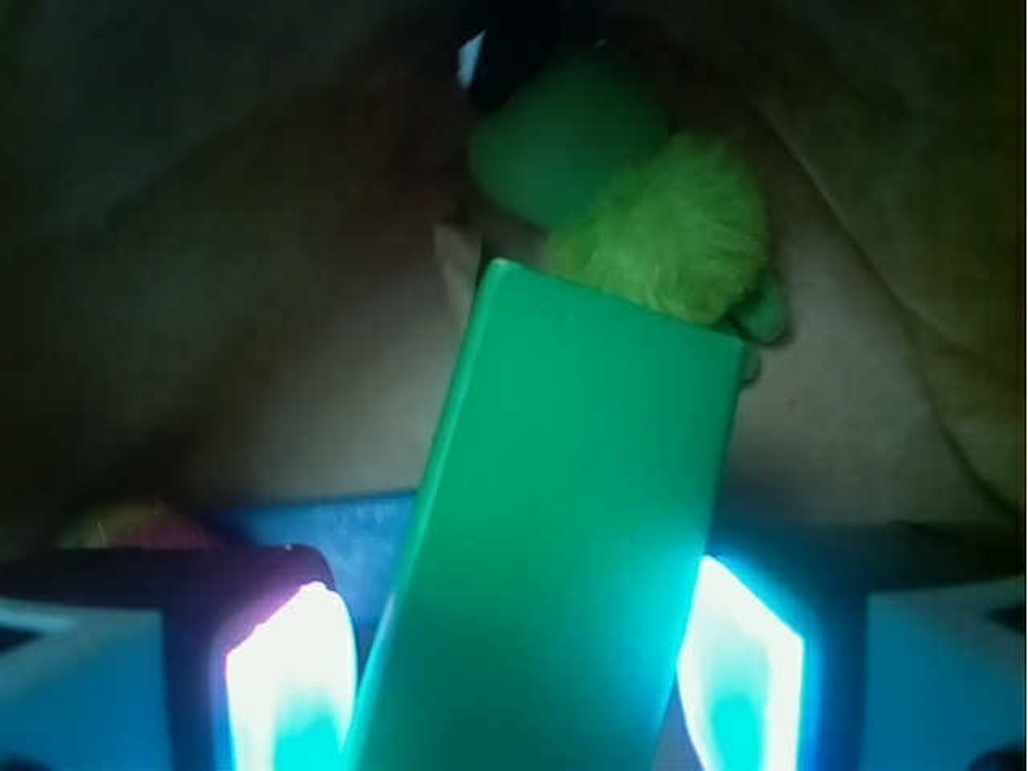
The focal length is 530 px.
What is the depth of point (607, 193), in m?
0.107
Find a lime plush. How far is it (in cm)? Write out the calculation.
Pixel: (667, 224)
Edges: (611, 178), (730, 311)
Size in pixels = √((730 − 611)² + (311 − 178)²) = 178 px
True size ≈ 3.6 cm
Distance = focal length × true size ÷ size in pixels = 530 × 3.6 ÷ 178 = 10.7 cm
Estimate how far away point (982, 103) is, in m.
0.065
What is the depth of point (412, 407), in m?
0.143
